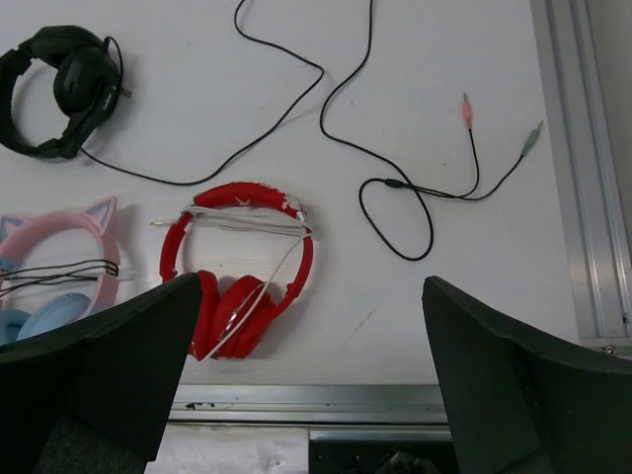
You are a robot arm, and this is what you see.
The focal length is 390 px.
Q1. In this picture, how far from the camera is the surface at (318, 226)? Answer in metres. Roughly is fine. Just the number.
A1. 0.47

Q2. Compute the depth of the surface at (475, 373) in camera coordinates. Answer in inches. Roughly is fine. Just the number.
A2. 4

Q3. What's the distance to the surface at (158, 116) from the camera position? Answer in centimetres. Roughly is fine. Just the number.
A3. 52

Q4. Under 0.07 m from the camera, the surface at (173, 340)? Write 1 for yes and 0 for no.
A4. 0

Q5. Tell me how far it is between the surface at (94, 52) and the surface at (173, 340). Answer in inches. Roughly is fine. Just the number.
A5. 20

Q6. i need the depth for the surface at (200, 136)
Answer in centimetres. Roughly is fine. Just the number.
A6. 51

